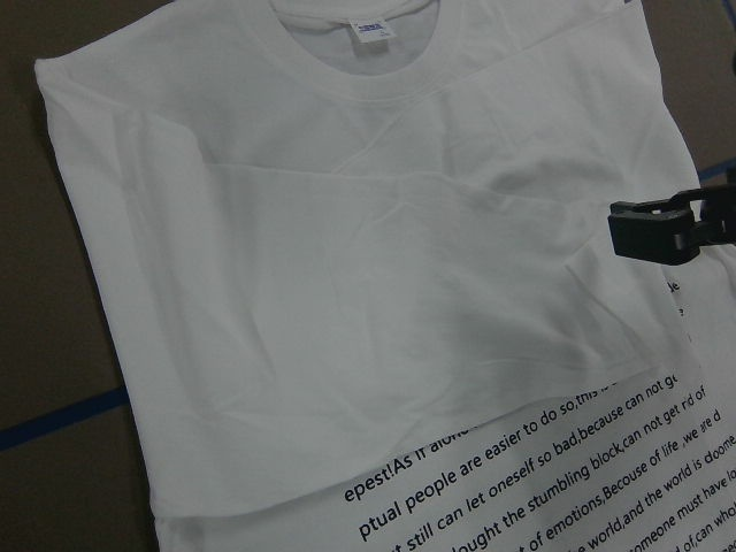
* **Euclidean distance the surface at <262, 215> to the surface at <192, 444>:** 144 mm
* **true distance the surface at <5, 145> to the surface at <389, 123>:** 242 mm
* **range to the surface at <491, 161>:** 412 mm
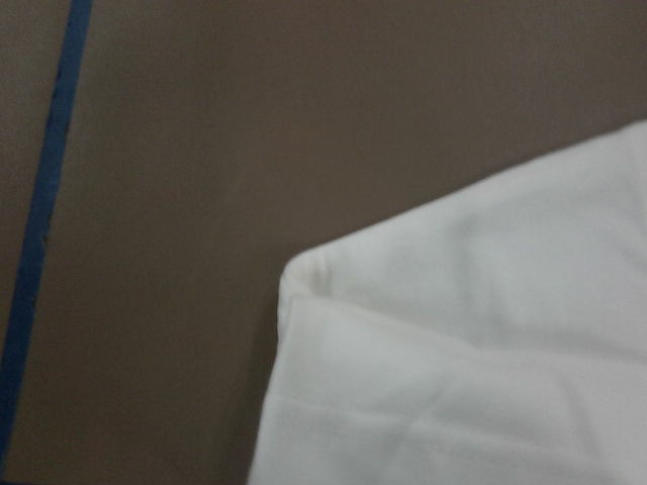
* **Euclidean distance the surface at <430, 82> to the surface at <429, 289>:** 94 mm
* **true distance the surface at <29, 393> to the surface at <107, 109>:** 126 mm
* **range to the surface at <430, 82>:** 208 mm
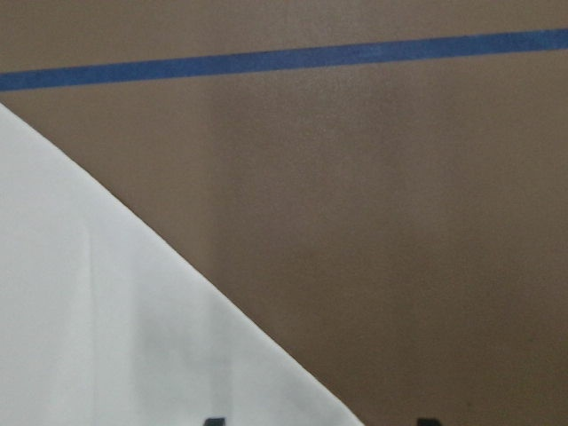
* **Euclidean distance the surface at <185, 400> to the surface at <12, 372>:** 77 mm
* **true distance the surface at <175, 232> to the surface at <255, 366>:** 66 mm
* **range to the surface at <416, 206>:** 172 mm
